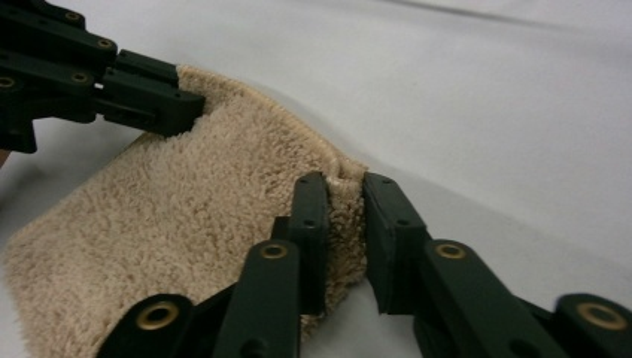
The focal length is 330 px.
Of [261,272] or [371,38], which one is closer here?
[261,272]

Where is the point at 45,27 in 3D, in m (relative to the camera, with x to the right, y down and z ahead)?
(-0.116, -0.065, 0.138)

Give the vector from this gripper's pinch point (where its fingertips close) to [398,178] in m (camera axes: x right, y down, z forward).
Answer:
(0.021, -0.007, 0.005)

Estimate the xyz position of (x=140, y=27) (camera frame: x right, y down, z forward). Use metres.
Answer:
(-0.136, -0.118, 0.251)

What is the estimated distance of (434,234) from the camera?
0.342ft

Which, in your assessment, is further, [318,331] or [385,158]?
[385,158]

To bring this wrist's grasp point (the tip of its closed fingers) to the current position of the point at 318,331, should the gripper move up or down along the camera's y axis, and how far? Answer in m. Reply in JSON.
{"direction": "down", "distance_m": 0.041}

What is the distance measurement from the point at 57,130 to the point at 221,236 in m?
0.190

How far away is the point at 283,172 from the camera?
113mm

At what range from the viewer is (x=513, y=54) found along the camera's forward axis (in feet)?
0.416

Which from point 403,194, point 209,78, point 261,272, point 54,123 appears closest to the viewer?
point 261,272

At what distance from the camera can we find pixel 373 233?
0.083m

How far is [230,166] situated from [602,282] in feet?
0.397

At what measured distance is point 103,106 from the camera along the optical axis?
138mm

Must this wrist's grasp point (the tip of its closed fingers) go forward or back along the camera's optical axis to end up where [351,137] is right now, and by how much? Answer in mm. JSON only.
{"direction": "forward", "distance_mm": 21}

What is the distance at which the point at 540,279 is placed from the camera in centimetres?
8.9

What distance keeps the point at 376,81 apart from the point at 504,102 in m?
0.052

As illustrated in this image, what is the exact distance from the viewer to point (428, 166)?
4.57 inches

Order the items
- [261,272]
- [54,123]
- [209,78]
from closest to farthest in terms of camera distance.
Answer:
[261,272]
[209,78]
[54,123]

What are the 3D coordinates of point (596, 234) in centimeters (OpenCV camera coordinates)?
(7.9, 1.6, 9.0)

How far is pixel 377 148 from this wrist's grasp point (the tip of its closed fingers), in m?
0.028

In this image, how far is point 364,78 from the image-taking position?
0.147 meters

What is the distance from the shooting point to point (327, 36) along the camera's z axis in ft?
0.557

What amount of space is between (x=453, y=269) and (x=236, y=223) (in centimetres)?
6.9

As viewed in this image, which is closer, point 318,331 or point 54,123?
point 318,331

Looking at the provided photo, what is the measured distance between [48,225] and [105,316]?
7.8 centimetres

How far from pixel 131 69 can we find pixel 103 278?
9.2cm
